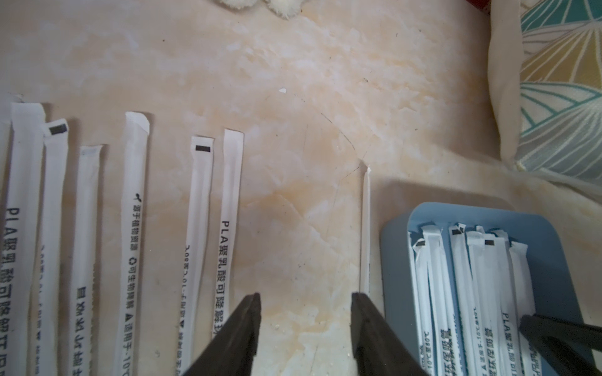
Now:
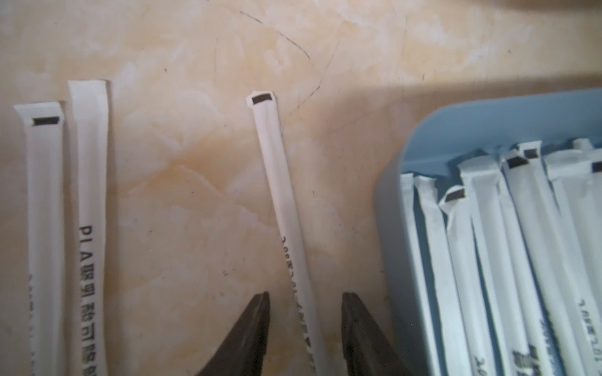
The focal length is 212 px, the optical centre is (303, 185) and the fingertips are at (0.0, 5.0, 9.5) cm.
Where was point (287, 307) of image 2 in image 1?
[331, 291]
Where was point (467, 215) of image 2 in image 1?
[425, 255]
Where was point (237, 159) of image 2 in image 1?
[312, 198]
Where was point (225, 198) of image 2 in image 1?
[303, 220]
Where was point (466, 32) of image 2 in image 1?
[430, 157]
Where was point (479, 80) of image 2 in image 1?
[434, 184]
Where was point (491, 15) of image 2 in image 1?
[441, 151]
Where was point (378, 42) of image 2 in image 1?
[389, 150]
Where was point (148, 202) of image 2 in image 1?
[260, 213]
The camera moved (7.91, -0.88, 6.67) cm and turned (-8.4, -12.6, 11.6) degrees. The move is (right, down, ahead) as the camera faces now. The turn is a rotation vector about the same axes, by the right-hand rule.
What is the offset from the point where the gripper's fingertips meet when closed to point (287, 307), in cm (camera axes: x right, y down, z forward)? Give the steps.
Match in image 1: (331, 291)
Lens distortion: small
Corrected for the turn = (331, 291) rotated by (8.4, 12.6, -11.6) degrees = (396, 248)
Disparity in x = 396 - 287 = 109 px
Pixels from centre = 396 - 303 = 93 px
Depth = (focal length × move right - pixels from centre × move ahead) / disparity = (212 × 7.91 - 93 × 6.67) / 109 = (1676.92 - 620.31) / 109 = 1056.61 / 109 = 9.7 cm
Right of the camera ≈ -0.8 cm
Down from the camera ≈ 5.2 cm
Offset = (right, down, depth) - fingertips = (-0.8, 5.2, 9.7) - (0.0, 5.0, 9.5) = (-0.8, 0.2, 0.2) cm
Would closing now pinch that exact spot? yes
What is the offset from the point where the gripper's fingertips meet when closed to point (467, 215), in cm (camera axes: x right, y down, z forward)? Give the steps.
Match in image 1: (425, 255)
Lens distortion: small
Corrected for the turn = (425, 255) rotated by (8.4, 12.6, -11.6) degrees = (503, 197)
Disparity in x = 503 - 467 = 36 px
Pixels from centre = 503 - 303 = 200 px
Depth = (focal length × move right - pixels from centre × move ahead) / disparity = (212 × 7.91 - 200 × 6.67) / 36 = (1676.92 - 1334) / 36 = 342.92 / 36 = 9.5 cm
Right of the camera = (x - centre x) × depth / focal length = (467 - 303) × 9.5 / 212 = 7.3 cm
Down from the camera = (y - centre y) × depth / focal length = (215 - 185) × 9.5 / 212 = 1.3 cm
Offset = (right, down, depth) - fingertips = (7.3, 1.3, 9.5) - (0.0, 5.0, 9.5) = (7.3, -3.7, 0.0) cm
Would closing now pinch that exact spot? no
